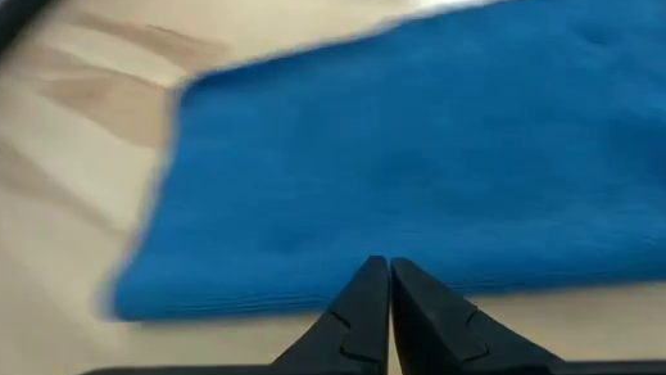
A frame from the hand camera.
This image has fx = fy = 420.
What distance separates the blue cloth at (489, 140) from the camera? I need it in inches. 6.8
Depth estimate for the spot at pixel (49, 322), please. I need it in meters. 0.235
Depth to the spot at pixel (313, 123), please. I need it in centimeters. 22.2
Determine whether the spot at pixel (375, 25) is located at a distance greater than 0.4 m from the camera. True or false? false
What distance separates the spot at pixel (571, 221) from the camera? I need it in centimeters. 14.3
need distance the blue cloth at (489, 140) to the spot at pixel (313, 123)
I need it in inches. 3.6
